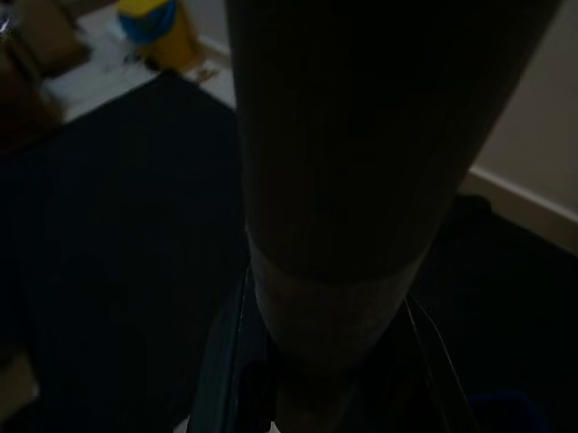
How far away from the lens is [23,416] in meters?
0.732

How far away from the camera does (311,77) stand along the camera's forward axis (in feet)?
0.126

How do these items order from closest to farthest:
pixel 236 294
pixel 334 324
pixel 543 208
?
pixel 334 324 → pixel 236 294 → pixel 543 208

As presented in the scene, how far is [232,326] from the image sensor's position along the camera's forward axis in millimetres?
68

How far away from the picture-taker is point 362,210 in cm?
4.5

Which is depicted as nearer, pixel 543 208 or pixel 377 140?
pixel 377 140

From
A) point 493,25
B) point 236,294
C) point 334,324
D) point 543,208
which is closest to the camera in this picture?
point 493,25

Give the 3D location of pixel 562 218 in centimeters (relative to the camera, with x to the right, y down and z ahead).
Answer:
(58.2, 1.0, 76.9)

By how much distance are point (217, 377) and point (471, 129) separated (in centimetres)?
5.2

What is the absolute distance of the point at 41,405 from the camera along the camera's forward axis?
73.9 cm

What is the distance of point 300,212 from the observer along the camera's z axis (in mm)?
47

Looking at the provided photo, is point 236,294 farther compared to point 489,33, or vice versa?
point 236,294

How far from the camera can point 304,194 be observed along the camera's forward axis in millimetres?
45

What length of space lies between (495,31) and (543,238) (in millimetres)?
962

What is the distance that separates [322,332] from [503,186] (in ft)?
2.992

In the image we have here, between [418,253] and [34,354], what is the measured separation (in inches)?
39.25

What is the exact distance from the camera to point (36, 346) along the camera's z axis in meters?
0.813

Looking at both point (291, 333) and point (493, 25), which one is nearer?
point (493, 25)

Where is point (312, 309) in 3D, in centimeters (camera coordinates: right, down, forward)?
(0.4, 1.4, 5.5)

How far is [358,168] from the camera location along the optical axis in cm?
4.2

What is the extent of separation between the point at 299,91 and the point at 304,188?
0.037 feet

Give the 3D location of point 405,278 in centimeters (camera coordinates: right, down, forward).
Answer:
(1.8, 1.0, 5.6)
